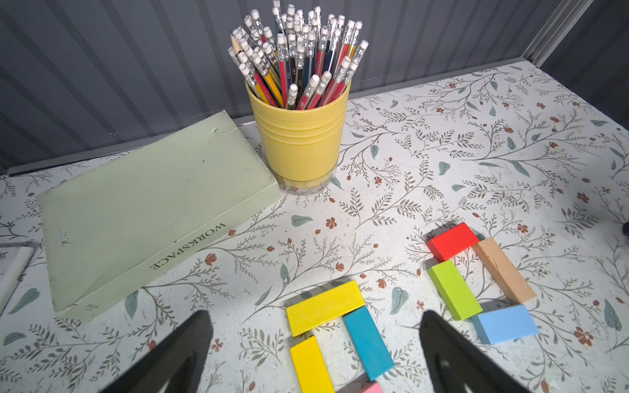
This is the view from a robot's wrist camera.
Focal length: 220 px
<question>What's the camera's distance to the top yellow block at x=339, y=300?
Options: 398 millimeters | 169 millimeters | 260 millimeters</question>
<answer>260 millimeters</answer>
<question>Along the approach direction, how far is the lime green block at x=457, y=295 past the fingertips?
Options: 171 millimeters | 86 millimeters | 121 millimeters</question>
<answer>121 millimeters</answer>
<question>How much reach is still needed along the approach axis to get level with the pale green book at x=132, y=216?
Options: 283 millimeters | 179 millimeters</question>
<answer>179 millimeters</answer>
<question>Check whether the red block at x=459, y=238 lies right of the TCP.
Options: No | Yes</question>
<answer>Yes</answer>
<question>How far would my fingertips travel in a straight line to get to the light blue block at x=501, y=325?
Options: 272 millimeters | 153 millimeters</question>
<answer>272 millimeters</answer>
<question>Is the gripper more to the left than the pale green book at x=132, y=216 is?
Options: No | Yes</question>
<answer>No</answer>
<question>What's the forward offset of the red block at x=459, y=238 from the fingertips along the tool axis?
Options: 356 millimeters | 712 millimeters | 179 millimeters | 89 millimeters</question>
<answer>179 millimeters</answer>
<question>What's the lateral misalignment of the lime green block at x=457, y=295 relative to the jaws?
Options: right: 171 millimeters | left: 171 millimeters</question>
<answer>right: 171 millimeters</answer>
